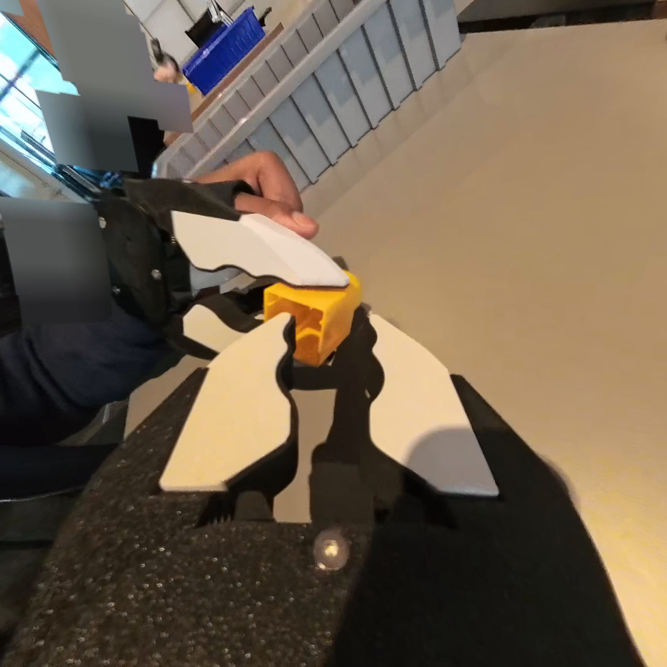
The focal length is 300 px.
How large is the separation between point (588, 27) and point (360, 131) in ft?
0.700

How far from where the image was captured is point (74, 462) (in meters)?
0.298

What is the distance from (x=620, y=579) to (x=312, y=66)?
42.2 centimetres

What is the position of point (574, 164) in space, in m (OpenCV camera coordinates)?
(0.156, -0.110, 0.202)

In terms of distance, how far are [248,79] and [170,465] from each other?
0.617 metres

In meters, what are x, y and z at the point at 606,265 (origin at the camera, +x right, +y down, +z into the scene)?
(0.142, -0.035, 0.162)

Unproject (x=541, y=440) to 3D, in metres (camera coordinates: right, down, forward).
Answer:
(0.094, 0.049, 0.139)

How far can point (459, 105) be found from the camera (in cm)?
30.6

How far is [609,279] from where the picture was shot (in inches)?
6.21

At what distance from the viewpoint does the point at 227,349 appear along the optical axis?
0.332ft

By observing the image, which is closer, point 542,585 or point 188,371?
point 542,585

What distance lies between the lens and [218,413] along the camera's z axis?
7.8 cm

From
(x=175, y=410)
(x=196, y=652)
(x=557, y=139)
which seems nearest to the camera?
(x=196, y=652)

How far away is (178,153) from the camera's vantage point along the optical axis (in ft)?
1.671

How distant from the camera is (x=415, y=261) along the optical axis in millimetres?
233

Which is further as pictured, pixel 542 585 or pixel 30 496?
pixel 30 496

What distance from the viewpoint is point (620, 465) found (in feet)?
0.401

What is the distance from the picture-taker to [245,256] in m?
0.144

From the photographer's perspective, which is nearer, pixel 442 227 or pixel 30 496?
pixel 442 227

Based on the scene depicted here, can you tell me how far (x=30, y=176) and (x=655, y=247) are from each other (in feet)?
15.207

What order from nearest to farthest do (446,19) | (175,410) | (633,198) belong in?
(175,410) < (633,198) < (446,19)

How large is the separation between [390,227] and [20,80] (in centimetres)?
717.3

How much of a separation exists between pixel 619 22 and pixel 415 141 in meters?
0.164
